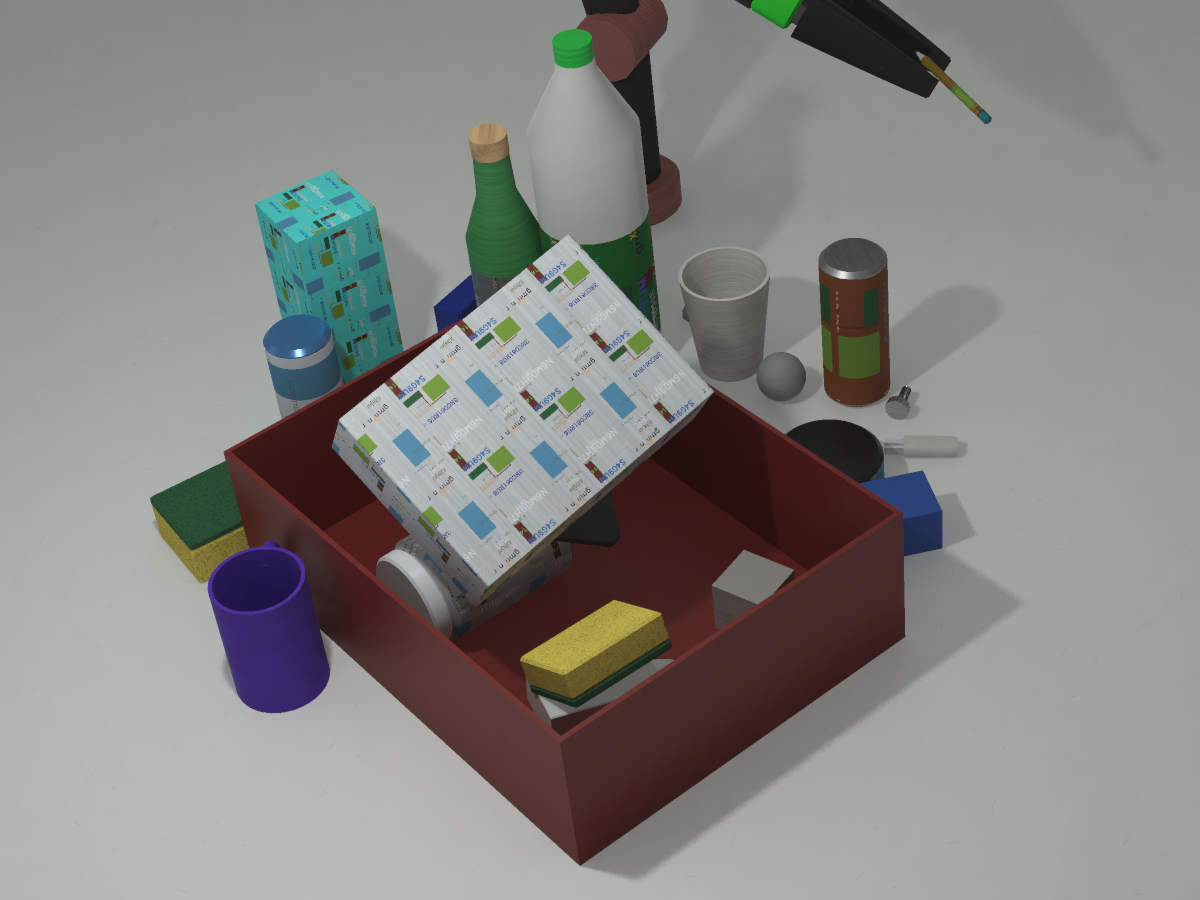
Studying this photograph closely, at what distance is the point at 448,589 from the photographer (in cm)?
162.6

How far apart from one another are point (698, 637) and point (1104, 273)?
53.7cm

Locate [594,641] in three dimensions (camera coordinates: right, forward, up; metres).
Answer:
(-0.004, 1.536, -0.128)

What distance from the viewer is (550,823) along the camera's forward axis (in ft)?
4.97

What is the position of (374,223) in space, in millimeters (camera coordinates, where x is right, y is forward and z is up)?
(-176, 1790, 177)

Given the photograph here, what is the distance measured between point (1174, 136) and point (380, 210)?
2.391 feet

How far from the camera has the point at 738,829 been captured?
1521 mm

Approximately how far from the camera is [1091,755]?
60.60 inches

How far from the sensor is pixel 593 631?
5.091ft

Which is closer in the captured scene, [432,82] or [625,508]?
[625,508]

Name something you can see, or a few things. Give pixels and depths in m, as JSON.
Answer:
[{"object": "pen", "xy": [954, 88], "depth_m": 1.848}, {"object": "mug", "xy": [273, 637], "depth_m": 1.597}]

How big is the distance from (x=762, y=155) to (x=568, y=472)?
659mm

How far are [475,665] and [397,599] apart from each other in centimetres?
8.7

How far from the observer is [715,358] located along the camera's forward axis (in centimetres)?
186.4

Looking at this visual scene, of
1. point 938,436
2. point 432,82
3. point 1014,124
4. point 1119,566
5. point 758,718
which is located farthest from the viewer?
point 432,82

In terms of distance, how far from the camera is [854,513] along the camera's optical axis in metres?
1.61

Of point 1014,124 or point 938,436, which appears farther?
point 1014,124

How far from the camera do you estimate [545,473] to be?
1559 millimetres
